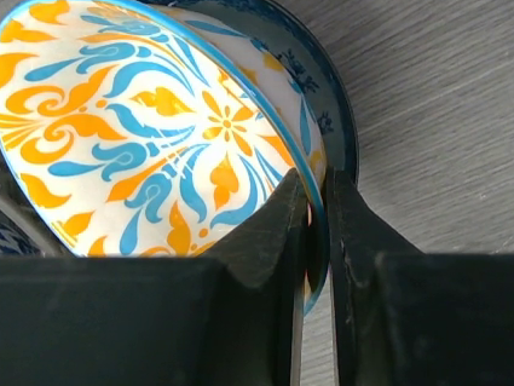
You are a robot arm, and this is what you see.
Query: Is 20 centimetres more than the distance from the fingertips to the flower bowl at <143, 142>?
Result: yes
